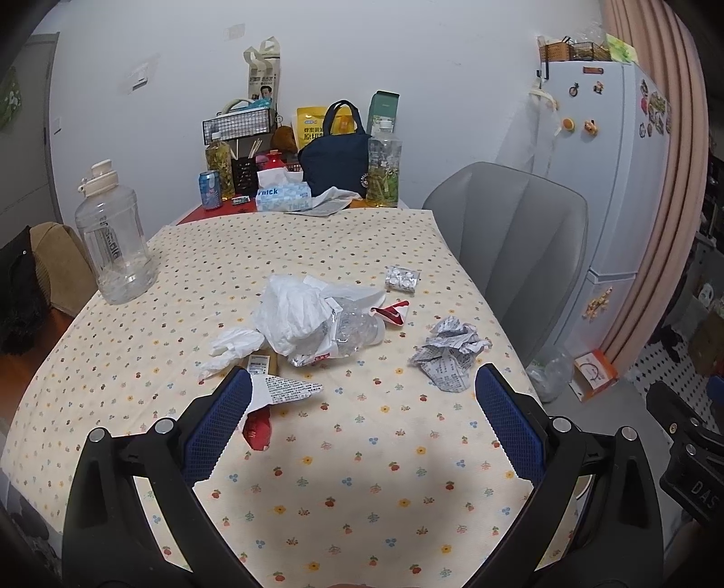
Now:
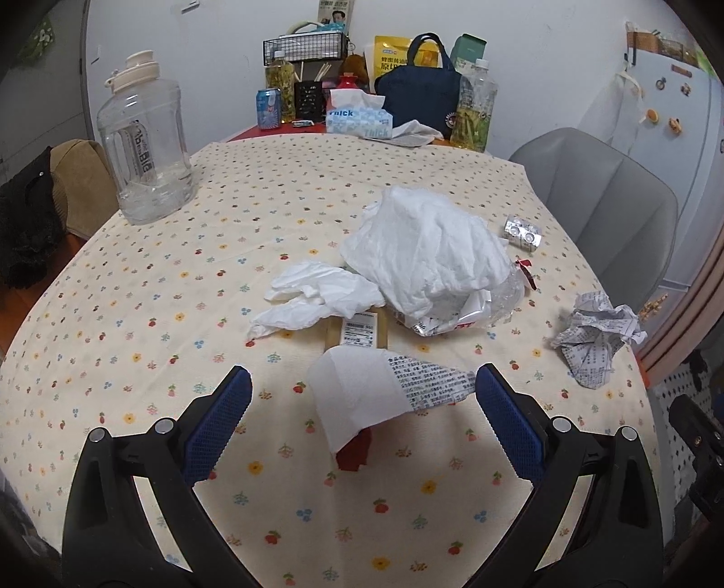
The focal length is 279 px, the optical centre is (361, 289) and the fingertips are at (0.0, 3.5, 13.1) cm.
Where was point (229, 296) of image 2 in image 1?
[186, 355]
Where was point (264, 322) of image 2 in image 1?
[206, 368]
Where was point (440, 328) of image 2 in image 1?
[305, 360]
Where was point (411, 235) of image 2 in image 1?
[275, 307]
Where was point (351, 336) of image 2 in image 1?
[252, 370]
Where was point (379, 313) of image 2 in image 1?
[272, 355]
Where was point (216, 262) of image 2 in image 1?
[176, 332]
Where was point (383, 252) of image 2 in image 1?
[267, 317]
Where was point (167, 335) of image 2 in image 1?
[149, 382]
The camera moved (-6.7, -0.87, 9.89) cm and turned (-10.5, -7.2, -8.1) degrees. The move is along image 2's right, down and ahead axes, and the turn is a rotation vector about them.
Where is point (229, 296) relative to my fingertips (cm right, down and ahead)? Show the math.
Same point in image 1: (186, 355)
Lens distortion: too large to triangulate
Depth by eye ≈ 19.6 cm
Right of the camera ≈ -10.1 cm
Down from the camera ≈ 0.5 cm
Offset = (right, down, depth) − fingertips = (-10.1, 0.5, 19.6) − (0.0, 3.5, 13.1) = (-10.1, -3.0, 6.5) cm
Between the fingers? no
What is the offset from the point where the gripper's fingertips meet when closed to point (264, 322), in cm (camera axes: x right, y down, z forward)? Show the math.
Same point in image 1: (206, 368)
Lens distortion: too large to triangulate
Depth by eye ≈ 15.8 cm
Right of the camera ≈ -5.7 cm
Down from the camera ≈ 2.0 cm
Offset = (right, down, depth) − fingertips = (-5.7, 2.0, 15.8) − (0.0, 3.5, 13.1) = (-5.7, -1.5, 2.7) cm
Between the fingers? no
